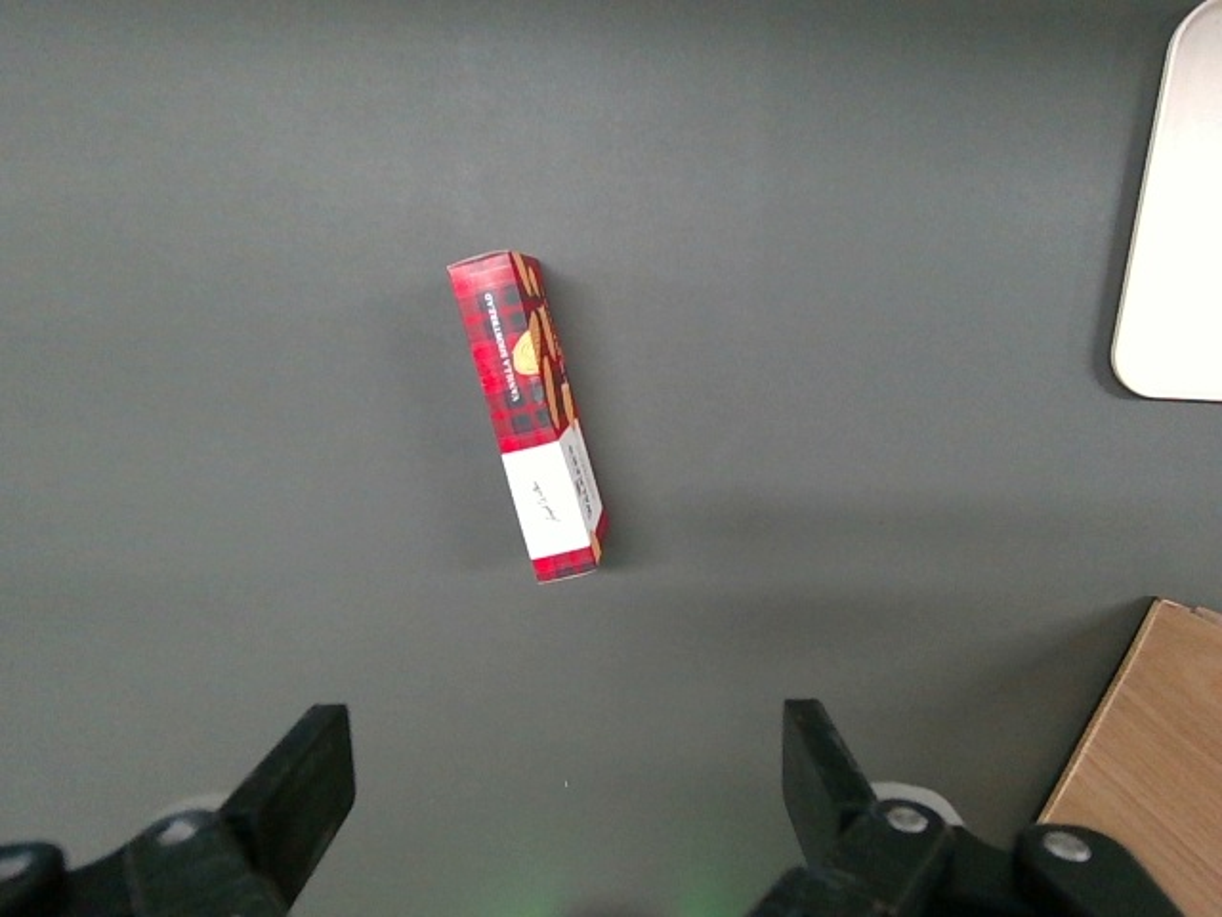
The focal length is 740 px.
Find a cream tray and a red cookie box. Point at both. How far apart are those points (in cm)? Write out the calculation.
Cream tray: at (1177, 230), depth ≈ 52.0 cm
Red cookie box: at (529, 413), depth ≈ 47.6 cm
Difference across the image ≈ 47.0 cm
Depth difference = 52.0 − 47.6 = 4.4 cm
Straight-line distance = √(difference across the image² + depth difference²) = √(47.0² + 4.4²) = 47.2 cm
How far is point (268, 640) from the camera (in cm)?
62.3
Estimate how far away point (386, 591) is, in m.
0.609
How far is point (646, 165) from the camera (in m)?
0.531
